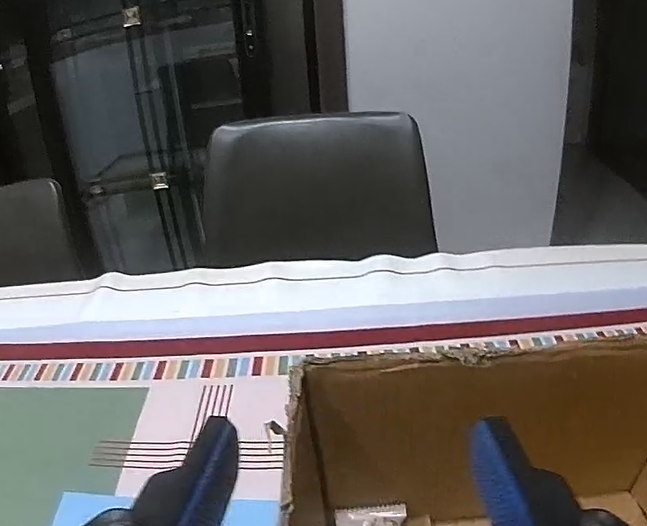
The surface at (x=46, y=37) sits 1228 mm from the camera.
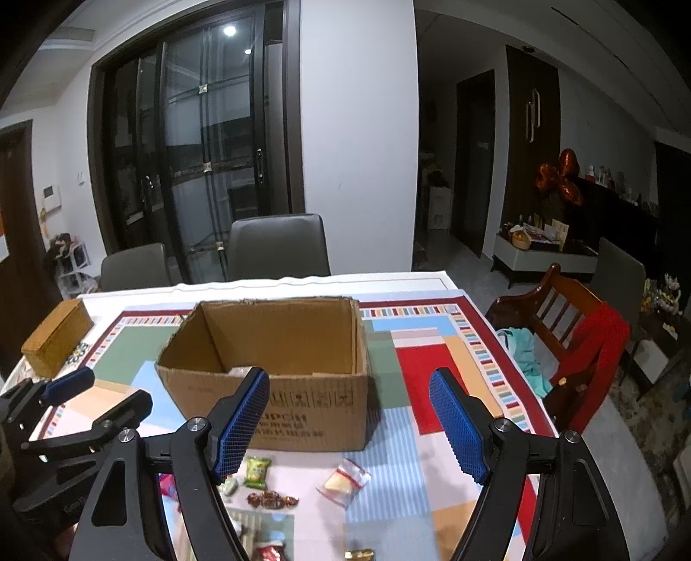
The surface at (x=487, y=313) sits 711 mm from the camera.
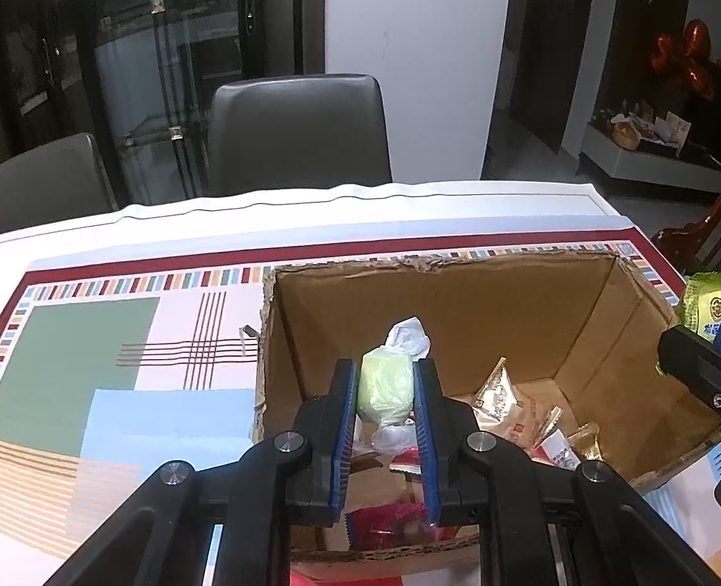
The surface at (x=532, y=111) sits 2717 mm from the camera.
